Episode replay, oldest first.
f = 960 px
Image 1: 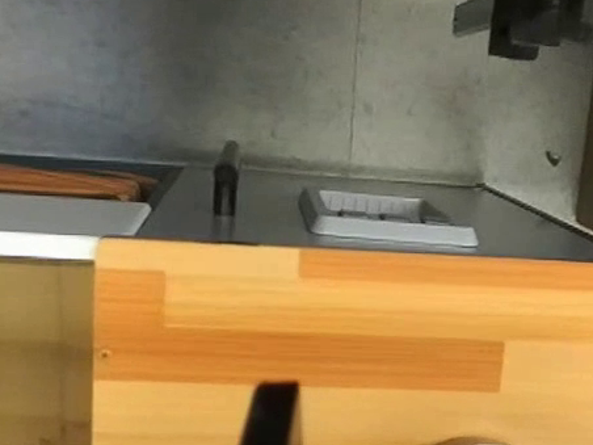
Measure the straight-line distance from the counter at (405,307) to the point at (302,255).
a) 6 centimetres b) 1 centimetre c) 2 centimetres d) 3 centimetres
a
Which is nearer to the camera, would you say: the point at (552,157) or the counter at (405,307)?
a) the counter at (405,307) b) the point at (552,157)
a
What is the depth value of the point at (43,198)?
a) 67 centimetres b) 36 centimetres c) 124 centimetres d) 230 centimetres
a
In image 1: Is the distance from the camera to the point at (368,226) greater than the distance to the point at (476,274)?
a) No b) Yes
b
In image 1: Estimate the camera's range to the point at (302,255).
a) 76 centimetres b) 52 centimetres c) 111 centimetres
b
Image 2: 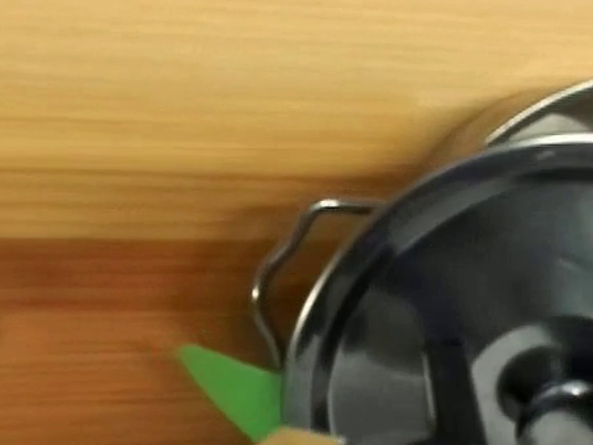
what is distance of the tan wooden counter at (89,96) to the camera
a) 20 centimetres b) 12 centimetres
a
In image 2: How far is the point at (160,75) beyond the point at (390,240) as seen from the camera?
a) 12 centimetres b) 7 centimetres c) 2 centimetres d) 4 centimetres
d
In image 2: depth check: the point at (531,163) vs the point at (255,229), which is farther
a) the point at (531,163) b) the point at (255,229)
b
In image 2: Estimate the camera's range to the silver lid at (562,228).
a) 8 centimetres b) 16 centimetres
b
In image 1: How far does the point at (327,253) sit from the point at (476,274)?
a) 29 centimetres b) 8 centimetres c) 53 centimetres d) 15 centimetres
b
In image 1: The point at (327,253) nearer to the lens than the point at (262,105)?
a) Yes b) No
a
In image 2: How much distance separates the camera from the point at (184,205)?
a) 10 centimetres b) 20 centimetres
b
